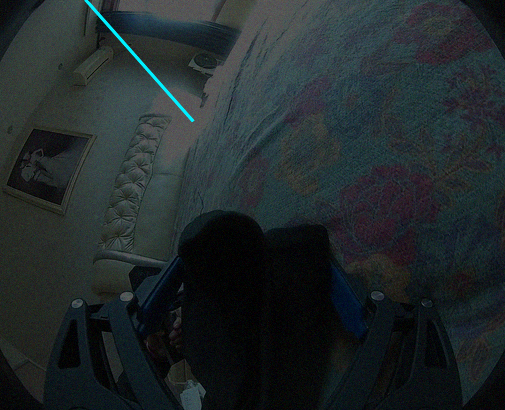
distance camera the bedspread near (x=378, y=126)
0.093 meters.
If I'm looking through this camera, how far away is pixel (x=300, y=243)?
Pixel (x=300, y=243) sits about 0.122 meters away.
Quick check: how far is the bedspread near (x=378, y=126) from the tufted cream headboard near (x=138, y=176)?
1.560 meters or so.
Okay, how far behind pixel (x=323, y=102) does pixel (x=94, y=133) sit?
Pixel (x=94, y=133) is farther by 1.310 meters.
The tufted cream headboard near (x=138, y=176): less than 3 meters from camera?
yep
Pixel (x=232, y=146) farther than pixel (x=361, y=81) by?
It's 0.272 meters deeper.
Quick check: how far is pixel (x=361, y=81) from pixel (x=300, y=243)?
Straight line: 0.125 meters.
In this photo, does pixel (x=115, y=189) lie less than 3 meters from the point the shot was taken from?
yep
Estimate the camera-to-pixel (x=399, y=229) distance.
Maybe 0.075 meters.
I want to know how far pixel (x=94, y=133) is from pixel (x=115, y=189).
It comes to 0.899 meters.
